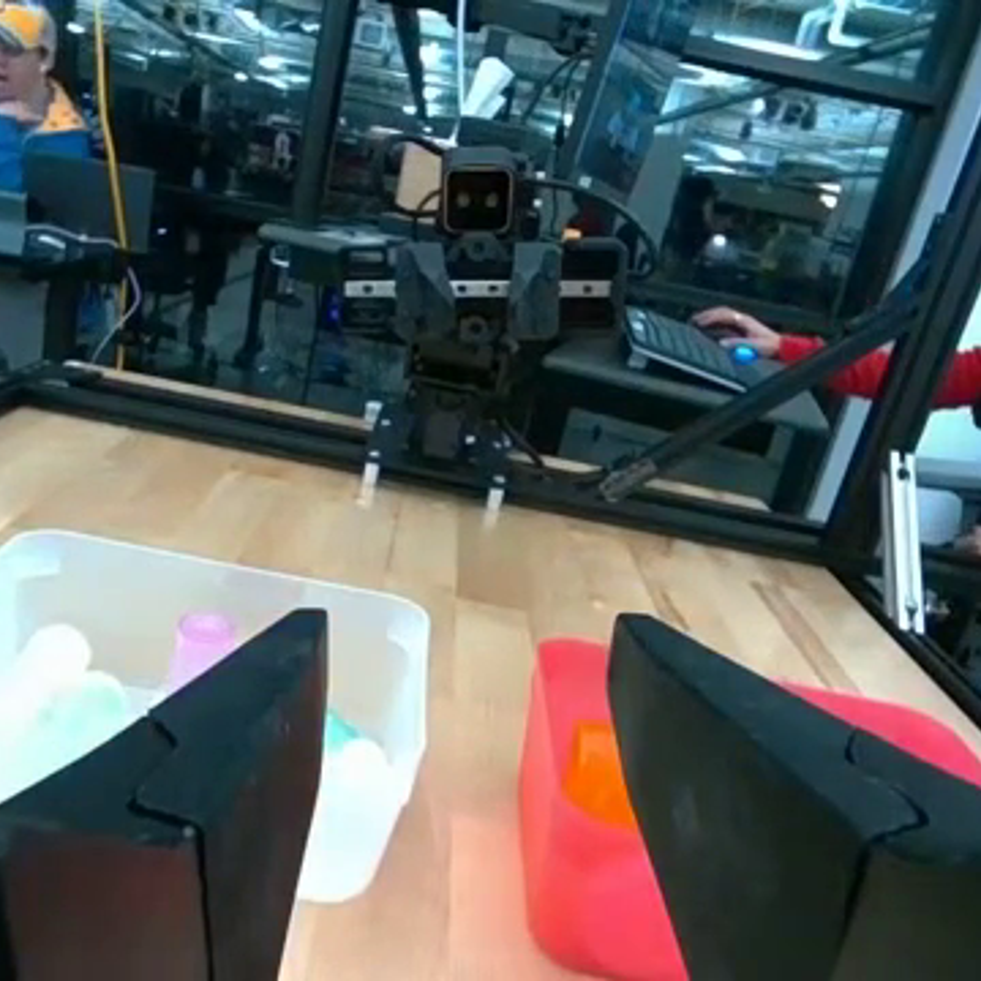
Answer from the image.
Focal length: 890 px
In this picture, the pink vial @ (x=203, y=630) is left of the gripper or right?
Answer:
The answer is left.
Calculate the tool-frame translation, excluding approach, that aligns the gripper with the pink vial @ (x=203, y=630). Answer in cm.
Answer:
The gripper should go 9.7 centimeters left and 13.6 centimeters down.
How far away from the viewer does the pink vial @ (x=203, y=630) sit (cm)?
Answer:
39.9 centimeters or so.
